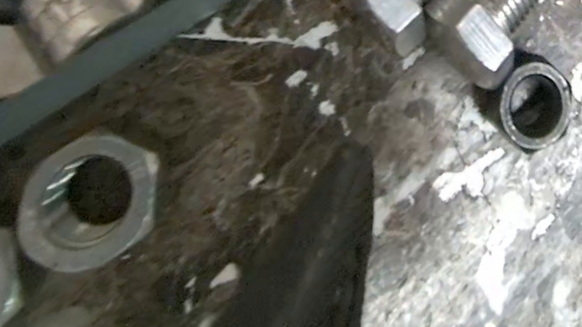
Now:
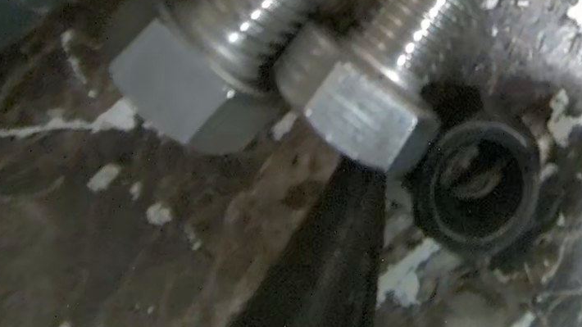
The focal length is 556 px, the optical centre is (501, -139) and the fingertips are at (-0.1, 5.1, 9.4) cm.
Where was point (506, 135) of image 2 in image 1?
[555, 76]
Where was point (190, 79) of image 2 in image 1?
out of view
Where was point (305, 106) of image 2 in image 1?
[456, 26]
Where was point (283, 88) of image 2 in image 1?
[435, 18]
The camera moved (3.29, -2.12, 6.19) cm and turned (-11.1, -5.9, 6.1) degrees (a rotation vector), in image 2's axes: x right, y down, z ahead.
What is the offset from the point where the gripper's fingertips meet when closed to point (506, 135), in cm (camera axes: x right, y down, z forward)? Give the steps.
Match in image 1: (555, 76)
Lens distortion: small
Corrected for the turn = (555, 76) rotated by (11.1, 5.9, -6.1) degrees = (626, -47)
Shift in y = -47 - 135 = -182 px
Pixels from centre = -47 - (-139) = 92 px
Depth = (focal length · move down - pixels from centre · move ahead) / shift = (556 · (-2.12) - 92 · 6.19) / (-182) = (-1178.72 - 569.48) / (-182) = -1748.2 / (-182) = 9.6 cm
Right of the camera ≈ 0.1 cm
Down from the camera ≈ 4.4 cm
From the fingertips = (right, down, depth) - fingertips = (0.1, 4.4, 9.6) - (-0.1, 5.1, 9.4) = (0.2, -0.7, 0.2) cm
Between the fingers? yes
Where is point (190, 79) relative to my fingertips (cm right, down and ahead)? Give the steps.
Match in image 1: out of view, so can't triangulate
Estimated depth ≈ 7.4 cm
Right of the camera ≈ -4.2 cm
Down from the camera ≈ 2.7 cm
From the fingertips = (right, down, depth) - fingertips = (-4.2, 2.7, 7.4) - (-0.1, 5.1, 9.4) = (-4.1, -2.4, -2.0) cm
Between the fingers? no
